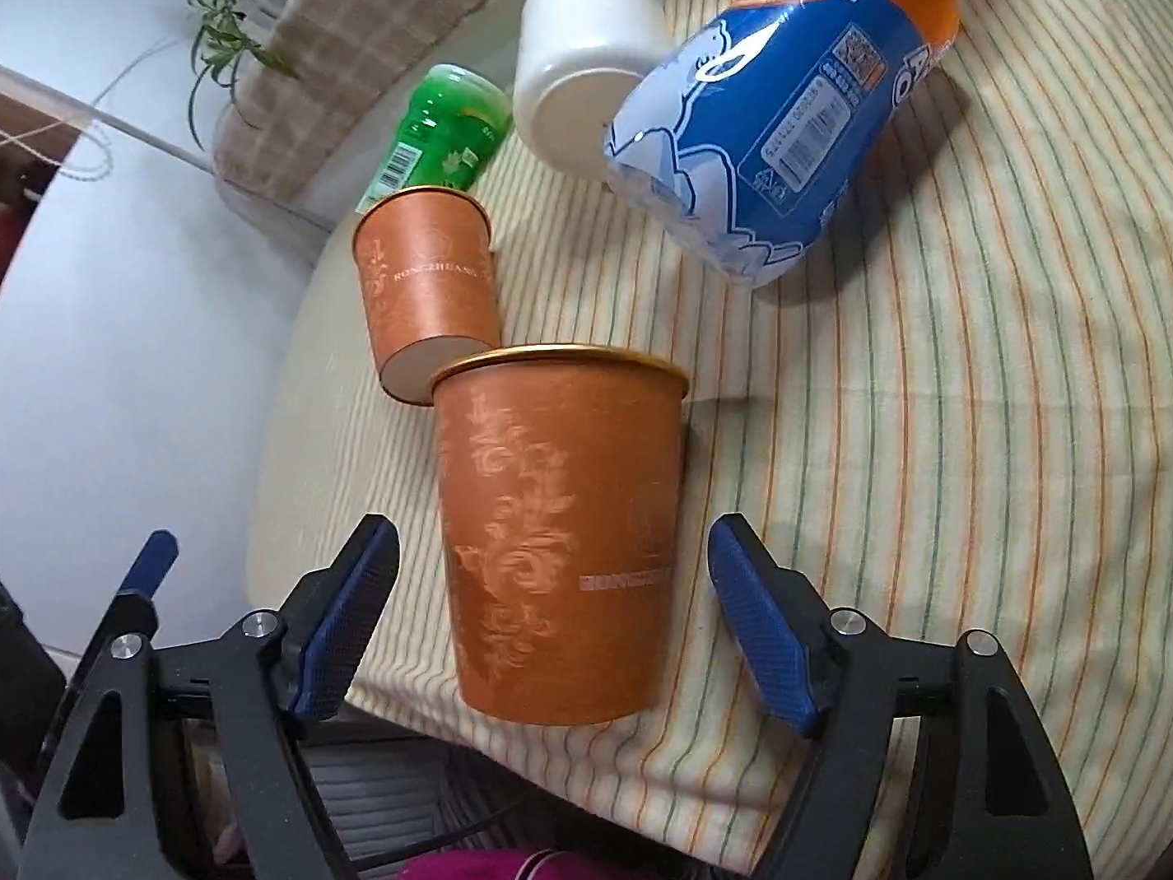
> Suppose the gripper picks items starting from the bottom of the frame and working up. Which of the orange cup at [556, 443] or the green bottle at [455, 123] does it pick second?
The green bottle
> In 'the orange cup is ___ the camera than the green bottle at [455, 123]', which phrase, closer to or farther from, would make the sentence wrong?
Farther from
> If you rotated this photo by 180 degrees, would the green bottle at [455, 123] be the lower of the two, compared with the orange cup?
Yes
